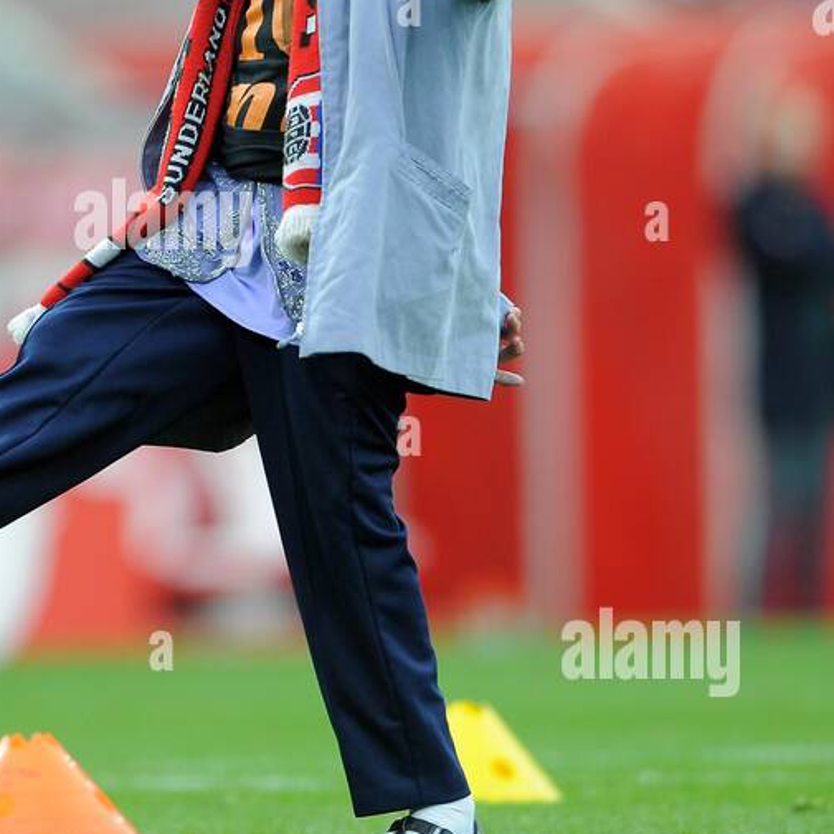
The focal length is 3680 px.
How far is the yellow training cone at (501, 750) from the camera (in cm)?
946.9
